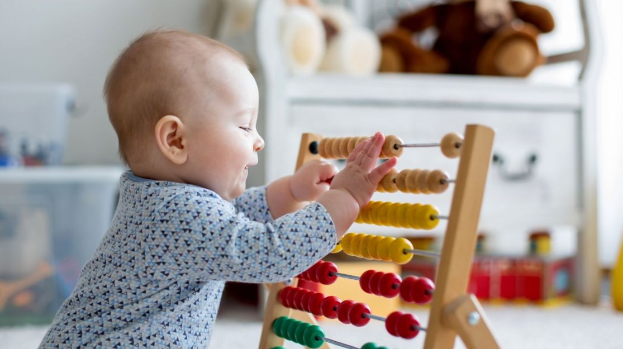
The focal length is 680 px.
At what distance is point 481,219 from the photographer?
1.63 m

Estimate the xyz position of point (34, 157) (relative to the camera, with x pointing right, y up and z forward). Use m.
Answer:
(-0.63, 0.04, 1.54)

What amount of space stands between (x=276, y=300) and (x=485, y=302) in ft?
3.28

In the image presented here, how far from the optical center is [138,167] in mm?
763

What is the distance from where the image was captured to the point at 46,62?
184 cm

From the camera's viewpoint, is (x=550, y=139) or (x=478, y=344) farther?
(x=550, y=139)

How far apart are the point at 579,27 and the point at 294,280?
1.78 m

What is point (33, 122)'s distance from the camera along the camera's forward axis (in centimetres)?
156

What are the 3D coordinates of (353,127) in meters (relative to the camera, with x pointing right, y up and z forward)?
(0.09, 0.11, 1.55)

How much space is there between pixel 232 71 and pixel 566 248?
1.79 metres

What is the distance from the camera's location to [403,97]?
1.59 meters

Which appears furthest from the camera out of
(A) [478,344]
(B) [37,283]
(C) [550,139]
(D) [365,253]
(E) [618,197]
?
(E) [618,197]

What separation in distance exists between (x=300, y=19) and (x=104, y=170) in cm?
57

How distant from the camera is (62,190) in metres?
1.46

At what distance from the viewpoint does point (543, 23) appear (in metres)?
1.86

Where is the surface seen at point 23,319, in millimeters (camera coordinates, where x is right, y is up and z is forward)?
(-603, -304, 1424)

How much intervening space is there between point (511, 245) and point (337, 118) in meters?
0.89

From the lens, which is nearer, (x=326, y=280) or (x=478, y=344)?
(x=478, y=344)

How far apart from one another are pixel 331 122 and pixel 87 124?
72 cm

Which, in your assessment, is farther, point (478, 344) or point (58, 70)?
point (58, 70)

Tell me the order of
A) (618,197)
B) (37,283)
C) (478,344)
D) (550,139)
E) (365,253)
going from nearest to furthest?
(478,344), (365,253), (37,283), (550,139), (618,197)

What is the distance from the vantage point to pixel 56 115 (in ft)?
5.18

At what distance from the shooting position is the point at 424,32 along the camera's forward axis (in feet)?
7.07
